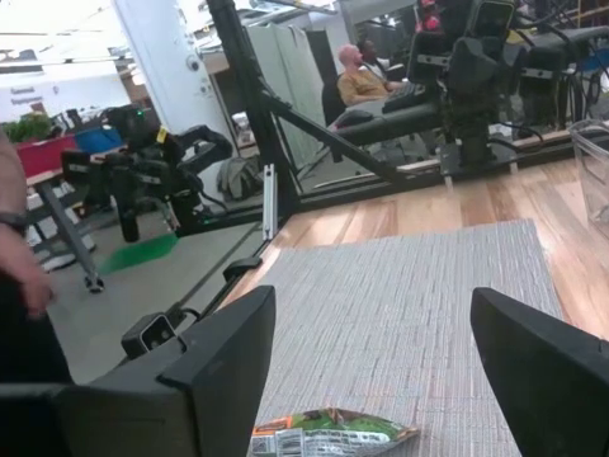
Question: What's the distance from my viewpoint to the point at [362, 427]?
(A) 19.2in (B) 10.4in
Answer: B

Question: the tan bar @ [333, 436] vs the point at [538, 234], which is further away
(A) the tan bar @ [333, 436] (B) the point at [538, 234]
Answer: B

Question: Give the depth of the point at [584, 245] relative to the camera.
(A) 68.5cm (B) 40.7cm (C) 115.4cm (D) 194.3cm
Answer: B

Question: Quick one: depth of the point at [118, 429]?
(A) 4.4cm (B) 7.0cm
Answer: A

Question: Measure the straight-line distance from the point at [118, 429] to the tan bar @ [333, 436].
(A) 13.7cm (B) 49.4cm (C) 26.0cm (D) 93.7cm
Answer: C

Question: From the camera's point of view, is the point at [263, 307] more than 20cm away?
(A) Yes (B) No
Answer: B

